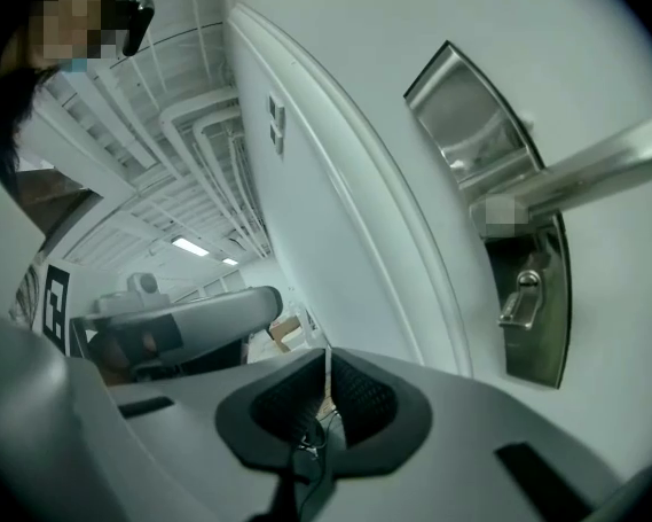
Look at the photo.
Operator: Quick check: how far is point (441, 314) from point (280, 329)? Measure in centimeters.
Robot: 321.4
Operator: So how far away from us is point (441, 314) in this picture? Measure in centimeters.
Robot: 21.0
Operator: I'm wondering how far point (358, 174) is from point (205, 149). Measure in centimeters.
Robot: 151.7
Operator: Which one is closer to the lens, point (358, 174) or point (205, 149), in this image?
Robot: point (358, 174)
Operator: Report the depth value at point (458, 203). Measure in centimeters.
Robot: 13.6
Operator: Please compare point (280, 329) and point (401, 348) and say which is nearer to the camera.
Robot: point (401, 348)
